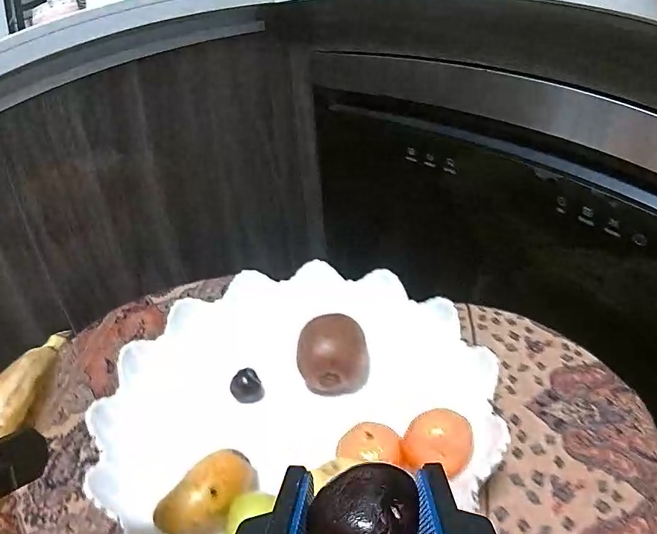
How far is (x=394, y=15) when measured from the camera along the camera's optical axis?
1.483ft

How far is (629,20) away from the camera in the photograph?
0.27 metres

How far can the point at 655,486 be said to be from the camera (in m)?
0.25

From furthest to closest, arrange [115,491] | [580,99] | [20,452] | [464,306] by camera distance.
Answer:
[464,306], [580,99], [115,491], [20,452]

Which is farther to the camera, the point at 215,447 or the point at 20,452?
the point at 215,447

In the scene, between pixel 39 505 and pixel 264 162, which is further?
pixel 264 162

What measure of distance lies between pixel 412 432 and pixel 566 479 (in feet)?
0.42

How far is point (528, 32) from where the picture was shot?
351 mm

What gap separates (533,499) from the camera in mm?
262

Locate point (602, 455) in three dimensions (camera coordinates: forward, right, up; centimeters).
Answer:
(28.1, 20.8, -13.4)

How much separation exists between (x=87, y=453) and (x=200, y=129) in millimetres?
415

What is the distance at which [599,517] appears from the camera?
23.9 centimetres

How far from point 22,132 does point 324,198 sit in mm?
436

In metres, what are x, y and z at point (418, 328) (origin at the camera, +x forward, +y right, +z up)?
(0.352, 0.070, -0.047)

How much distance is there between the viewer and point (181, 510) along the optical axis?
237mm

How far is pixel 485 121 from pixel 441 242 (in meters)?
0.17

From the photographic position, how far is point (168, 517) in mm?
237

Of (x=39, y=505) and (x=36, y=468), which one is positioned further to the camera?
(x=39, y=505)

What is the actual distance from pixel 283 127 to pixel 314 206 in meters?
0.14

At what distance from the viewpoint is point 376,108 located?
542 millimetres

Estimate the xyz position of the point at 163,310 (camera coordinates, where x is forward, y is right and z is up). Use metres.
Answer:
(0.491, -0.185, -0.043)

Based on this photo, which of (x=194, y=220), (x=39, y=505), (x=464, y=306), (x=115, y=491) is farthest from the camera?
(x=194, y=220)

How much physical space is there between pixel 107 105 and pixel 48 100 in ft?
0.25
